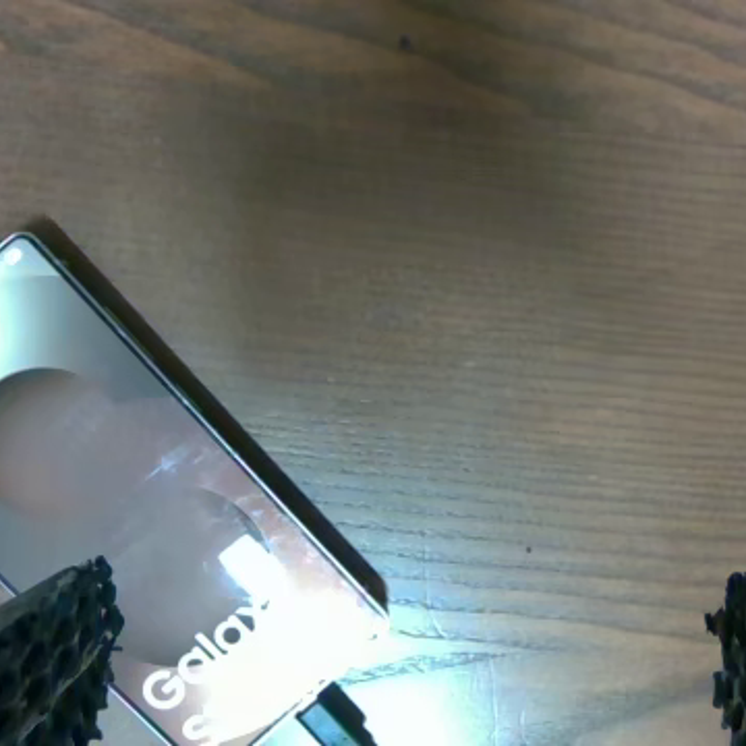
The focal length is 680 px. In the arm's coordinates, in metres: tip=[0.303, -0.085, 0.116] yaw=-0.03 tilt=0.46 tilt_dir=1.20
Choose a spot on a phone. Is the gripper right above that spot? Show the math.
Phone: pixel (27, 411)
Spot straight below the gripper: (366, 468)
Error right in the image ~ -0.100 m
Error up in the image ~ 0.020 m
Image right, in the arm's axes = (cos(yaw), sin(yaw)) = (cos(-0.03), sin(-0.03)) = (1.000, -0.030)
Image up, in the arm's axes = (-sin(yaw), cos(yaw)) = (0.030, 1.000)
Move = error right * image right + error up * image up = -0.100 * (1.000, -0.030) + 0.020 * (0.030, 1.000) = (-0.099, 0.023) m
New position = tip + move = (0.303, -0.085) + (-0.099, 0.023) = (0.204, -0.062) m
Length of the move = sqrt((-0.099)**2 + 0.023**2) = 0.102 m
Lined up (within 0.02 m)? 0.102 >= 0.02, so no
